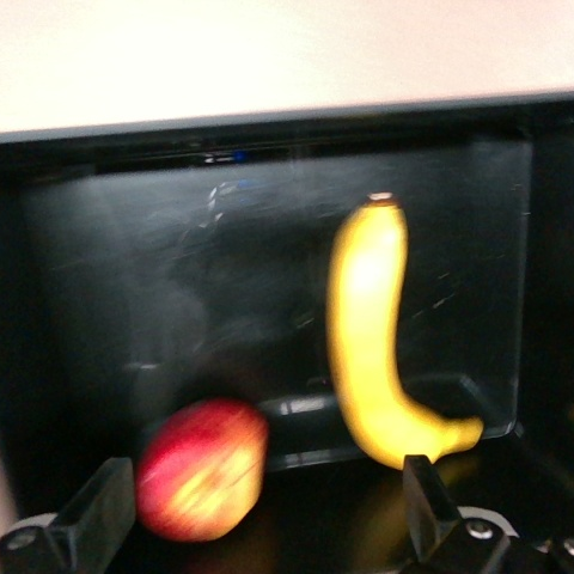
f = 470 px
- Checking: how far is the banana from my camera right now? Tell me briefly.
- The banana lies at roughly 29.9 cm from the camera.
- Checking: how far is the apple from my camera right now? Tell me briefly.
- The apple lies at roughly 25.8 cm from the camera.
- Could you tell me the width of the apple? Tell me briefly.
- The apple measures 7.1 cm across.
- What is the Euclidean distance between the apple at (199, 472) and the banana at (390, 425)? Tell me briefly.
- The straight-line distance between the apple at (199, 472) and the banana at (390, 425) is 12.3 cm.
